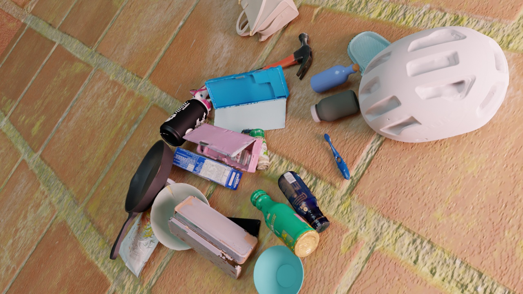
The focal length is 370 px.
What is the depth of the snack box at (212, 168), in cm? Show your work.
Opposite edges: (173, 154), (239, 181)
Actual size ≈ 19.9 cm
Size in the image = √((239 − 173)² + (181 − 154)²) = 71 px
Distance from the camera = focal length × actual size / size in the image = 370 × 19.9 / 71 = 103.7 cm
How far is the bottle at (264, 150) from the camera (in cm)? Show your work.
Opposite edges: (255, 128), (264, 170)
Actual size ≈ 11.2 cm
Size in the image = √((264 − 255)² + (170 − 128)²) = 43 px
Distance from the camera = focal length × actual size / size in the image = 370 × 11.2 / 43 = 96.4 cm
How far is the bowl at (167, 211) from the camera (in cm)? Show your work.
Opposite edges: (190, 185), (163, 245)
Actual size ≈ 17.7 cm
Size in the image = √((190 − 163)² + (245 − 185)²) = 66 px
Distance from the camera = focal length × actual size / size in the image = 370 × 17.7 / 66 = 99.2 cm
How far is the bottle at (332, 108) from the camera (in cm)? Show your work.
Opposite edges: (311, 114), (357, 99)
Actual size ≈ 11.8 cm
Size in the image = √((357 − 311)² + (114 − 99)²) = 48 px
Distance from the camera = focal length × actual size / size in the image = 370 × 11.8 / 48 = 91.0 cm
